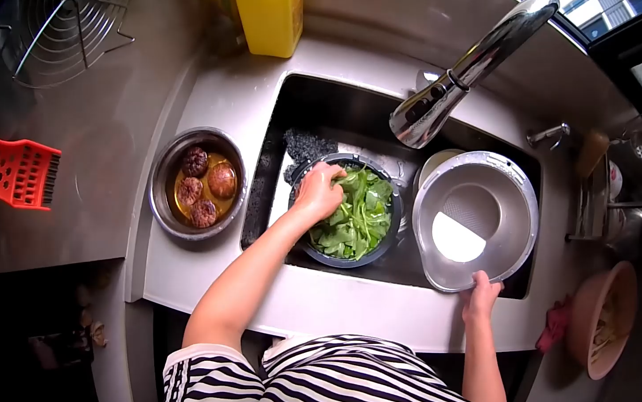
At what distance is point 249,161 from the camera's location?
457 millimetres

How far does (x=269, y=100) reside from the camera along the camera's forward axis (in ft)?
1.546

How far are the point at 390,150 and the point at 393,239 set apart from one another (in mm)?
306

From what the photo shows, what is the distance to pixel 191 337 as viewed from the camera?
27.5 cm

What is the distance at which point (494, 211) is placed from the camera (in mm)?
494

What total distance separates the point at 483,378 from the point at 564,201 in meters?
0.501

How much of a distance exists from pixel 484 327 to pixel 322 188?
353 mm

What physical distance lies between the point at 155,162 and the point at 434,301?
1.799ft

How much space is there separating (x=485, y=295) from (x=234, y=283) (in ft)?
1.296

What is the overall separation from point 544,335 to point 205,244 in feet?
2.540

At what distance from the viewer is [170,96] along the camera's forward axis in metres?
0.404

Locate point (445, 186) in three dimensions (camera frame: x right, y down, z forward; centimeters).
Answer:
(26.7, -3.5, 54.5)

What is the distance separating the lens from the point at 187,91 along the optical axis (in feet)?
1.507

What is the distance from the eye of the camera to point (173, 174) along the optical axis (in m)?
0.426

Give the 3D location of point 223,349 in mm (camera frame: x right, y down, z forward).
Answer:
(-99, 139, 224)

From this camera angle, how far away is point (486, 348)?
1.104 ft

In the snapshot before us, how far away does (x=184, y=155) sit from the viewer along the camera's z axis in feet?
1.389

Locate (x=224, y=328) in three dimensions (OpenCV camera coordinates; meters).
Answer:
(-0.124, 0.152, 0.298)
